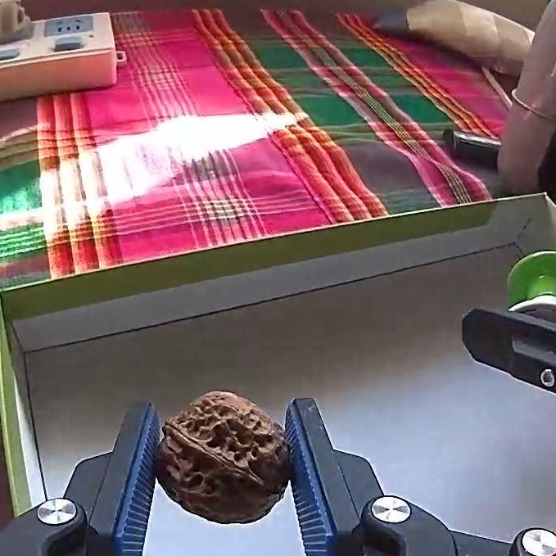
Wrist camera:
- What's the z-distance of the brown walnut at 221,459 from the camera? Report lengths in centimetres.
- about 9.9 centimetres
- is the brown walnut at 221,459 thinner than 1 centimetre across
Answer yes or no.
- no
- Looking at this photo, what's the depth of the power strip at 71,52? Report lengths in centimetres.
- about 27.5 centimetres
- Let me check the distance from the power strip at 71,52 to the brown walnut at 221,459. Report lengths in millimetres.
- about 265 millimetres
